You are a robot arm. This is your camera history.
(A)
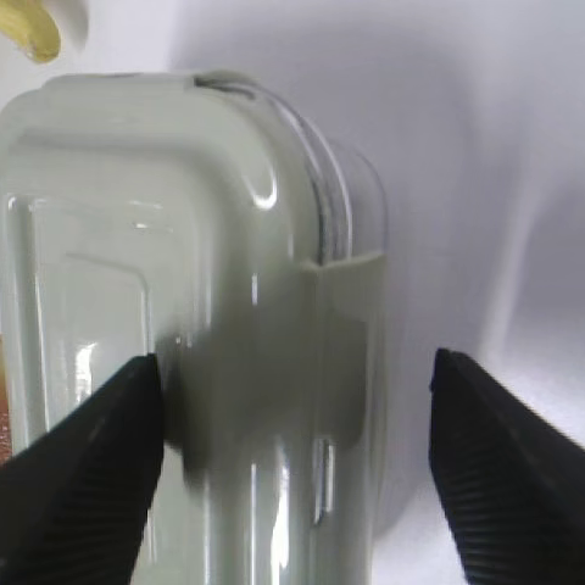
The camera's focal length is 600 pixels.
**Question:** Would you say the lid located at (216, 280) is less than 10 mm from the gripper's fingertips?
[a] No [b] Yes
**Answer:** a

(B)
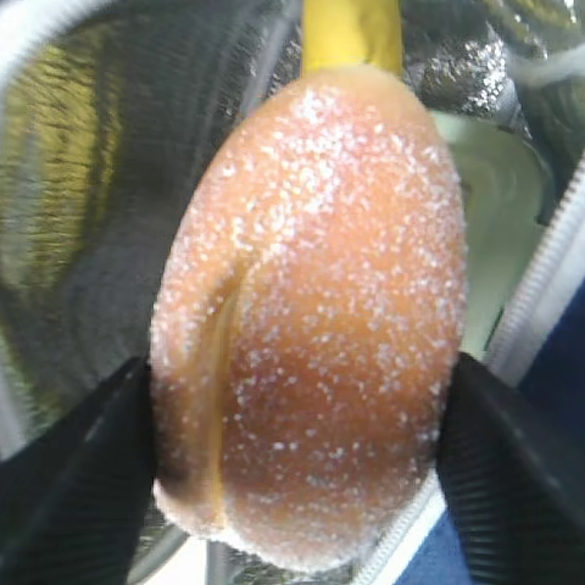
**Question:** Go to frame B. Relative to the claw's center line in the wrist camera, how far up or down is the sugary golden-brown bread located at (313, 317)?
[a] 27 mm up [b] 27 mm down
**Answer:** a

